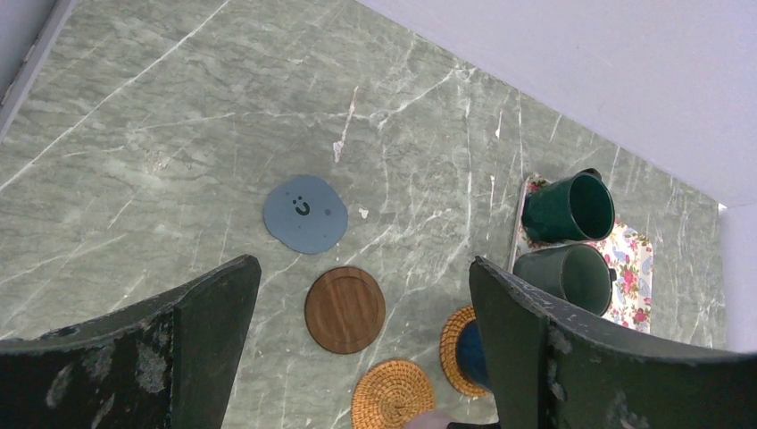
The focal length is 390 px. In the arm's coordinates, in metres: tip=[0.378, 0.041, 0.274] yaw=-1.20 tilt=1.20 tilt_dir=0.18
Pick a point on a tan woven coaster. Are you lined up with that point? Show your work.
Tan woven coaster: pixel (393, 397)
Where the gripper would land if lowered straight down: (254, 297)
Gap right in the image ≈ 0.152 m
Gap up in the image ≈ -0.099 m
Image right, in the arm's axes = (cos(yaw), sin(yaw)) = (cos(-1.20), sin(-1.20)) = (0.362, -0.932)
Image up, in the arm's axes = (-sin(yaw), cos(yaw)) = (0.932, 0.362)
Move = gap right × image right + gap up × image up = 0.152 × (0.362, -0.932) + (-0.099) × (0.932, 0.362) = (-0.037, -0.178) m
Target = tip + move = (0.378, 0.041) + (-0.037, -0.178) = (0.341, -0.137) m
Distance to move = √((-0.037)² + (-0.178)²) = 0.182 m
Lined up (within 0.02 m)? 0.182 ≥ 0.02, so no
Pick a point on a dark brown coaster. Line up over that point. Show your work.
Dark brown coaster: pixel (345, 308)
Where the gripper would land if lowered straight down: (254, 297)
Gap right in the image ≈ 0.094 m
Gap up in the image ≈ -0.007 m
Image right, in the arm's axes = (cos(yaw), sin(yaw)) = (cos(-1.20), sin(-1.20)) = (0.362, -0.932)
Image up, in the arm's axes = (-sin(yaw), cos(yaw)) = (0.932, 0.362)
Move = gap right × image right + gap up × image up = 0.094 × (0.362, -0.932) + (-0.007) × (0.932, 0.362) = (0.028, -0.090) m
Target = tip + move = (0.378, 0.041) + (0.028, -0.090) = (0.406, -0.049) m
Distance to move = √(0.028² + (-0.090)²) = 0.094 m
Lined up to begin with (within 0.02 m)? 0.094 ≥ 0.02, so no
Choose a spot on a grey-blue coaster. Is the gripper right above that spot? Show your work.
Grey-blue coaster: pixel (303, 209)
Where the gripper would land if lowered straight down: (254, 297)
Gap right in the image ≈ 0.042 m
Gap up in the image ≈ 0.094 m
Image right, in the arm's axes = (cos(yaw), sin(yaw)) = (cos(-1.20), sin(-1.20)) = (0.362, -0.932)
Image up, in the arm's axes = (-sin(yaw), cos(yaw)) = (0.932, 0.362)
Move = gap right × image right + gap up × image up = 0.042 × (0.362, -0.932) + 0.094 × (0.932, 0.362) = (0.103, -0.005) m
Target = tip + move = (0.378, 0.041) + (0.103, -0.005) = (0.481, 0.036) m
Distance to move = √(0.103² + (-0.005)²) = 0.103 m
Lined up (within 0.02 m)? 0.103 ≥ 0.02, so no
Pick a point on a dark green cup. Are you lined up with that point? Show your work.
Dark green cup: pixel (569, 209)
Where the gripper would land if lowered straight down: (254, 297)
Gap right in the image ≈ 0.345 m
Gap up in the image ≈ 0.113 m
Image right, in the arm's axes = (cos(yaw), sin(yaw)) = (cos(-1.20), sin(-1.20)) = (0.362, -0.932)
Image up, in the arm's axes = (-sin(yaw), cos(yaw)) = (0.932, 0.362)
Move = gap right × image right + gap up × image up = 0.345 × (0.362, -0.932) + 0.113 × (0.932, 0.362) = (0.230, -0.281) m
Target = tip + move = (0.378, 0.041) + (0.230, -0.281) = (0.608, -0.240) m
Distance to move = √(0.230² + (-0.281)²) = 0.363 m
Lined up (within 0.02 m)? 0.363 ≥ 0.02, so no
